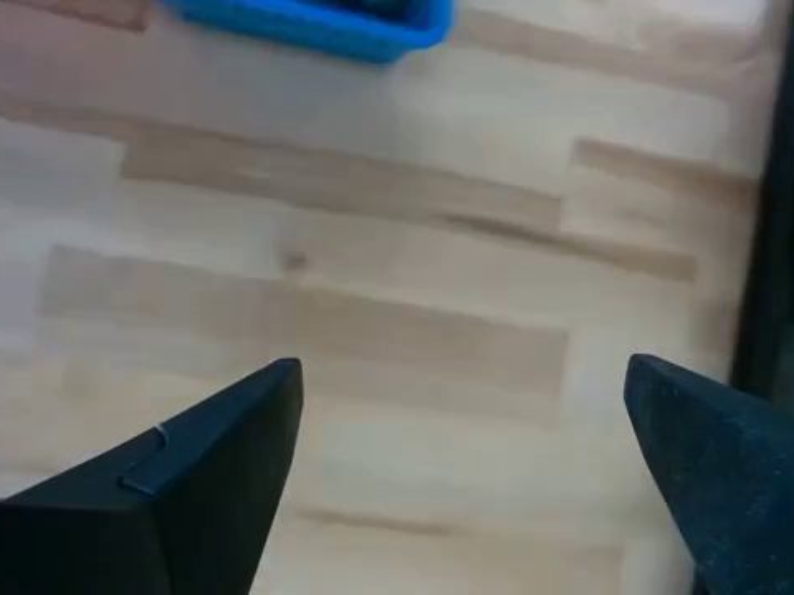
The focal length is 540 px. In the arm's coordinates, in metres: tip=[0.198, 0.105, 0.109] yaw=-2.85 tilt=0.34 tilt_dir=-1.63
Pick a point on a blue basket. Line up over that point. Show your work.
Blue basket: pixel (323, 27)
Going straight down, the gripper lands at: (417, 329)
Offset right in the picture ≈ -0.036 m
Offset up in the picture ≈ 0.104 m
Picture right, in the arm's axes = (cos(yaw), sin(yaw)) = (cos(-2.85), sin(-2.85)) = (-0.958, -0.287)
Picture up, in the arm's axes = (-sin(yaw), cos(yaw)) = (0.287, -0.958)
Move = offset right × picture right + offset up × picture up = -0.036 × (-0.958, -0.287) + 0.104 × (0.287, -0.958) = (0.064, -0.089) m
Goal = tip + move = (0.198, 0.105) + (0.064, -0.089) = (0.262, 0.016) m
Length of the move = √(0.064² + (-0.089)²) = 0.110 m
Lined up already (within 0.02 m)? 0.110 ≥ 0.02, so no
